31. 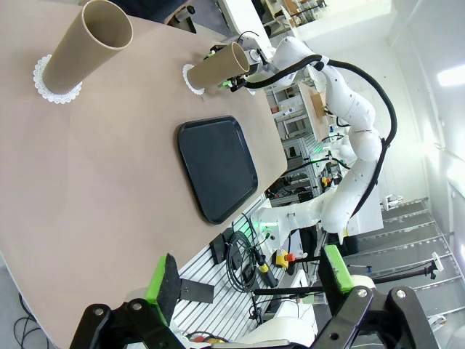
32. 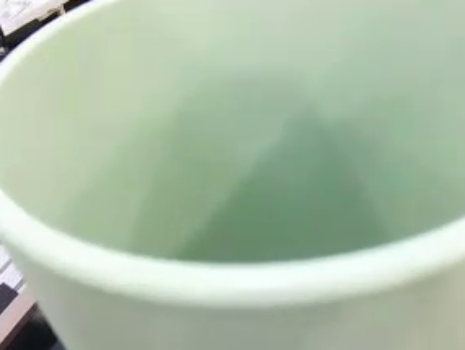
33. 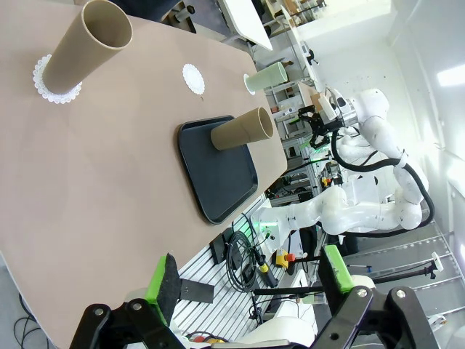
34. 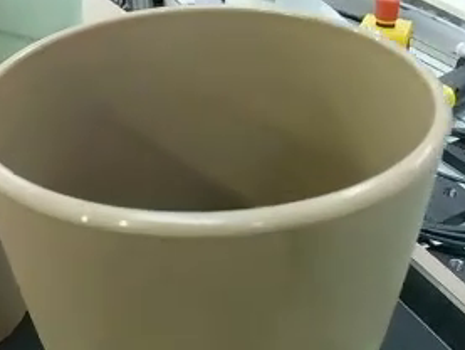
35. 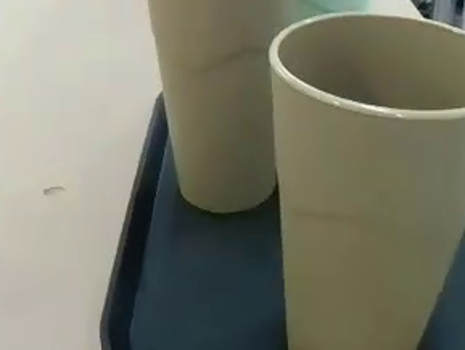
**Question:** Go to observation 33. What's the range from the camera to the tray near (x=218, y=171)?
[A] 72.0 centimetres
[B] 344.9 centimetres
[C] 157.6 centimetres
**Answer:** A

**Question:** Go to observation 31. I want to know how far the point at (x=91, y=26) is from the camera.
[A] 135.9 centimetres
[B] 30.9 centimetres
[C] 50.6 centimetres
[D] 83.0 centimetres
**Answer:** B

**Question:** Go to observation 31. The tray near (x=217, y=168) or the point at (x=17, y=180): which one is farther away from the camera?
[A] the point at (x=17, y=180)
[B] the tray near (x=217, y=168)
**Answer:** B

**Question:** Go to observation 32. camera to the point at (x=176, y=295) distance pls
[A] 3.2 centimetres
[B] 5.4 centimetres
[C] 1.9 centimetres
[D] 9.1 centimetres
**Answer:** B

